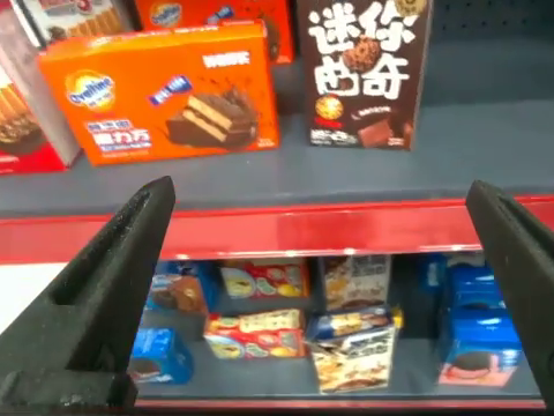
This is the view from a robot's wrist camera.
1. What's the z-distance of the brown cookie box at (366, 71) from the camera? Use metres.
0.282 m
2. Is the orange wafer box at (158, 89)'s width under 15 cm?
Yes
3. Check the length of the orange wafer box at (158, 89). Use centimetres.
17.5 cm
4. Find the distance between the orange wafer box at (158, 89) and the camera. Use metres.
0.301 m
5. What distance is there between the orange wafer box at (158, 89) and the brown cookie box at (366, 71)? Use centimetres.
16.1 cm
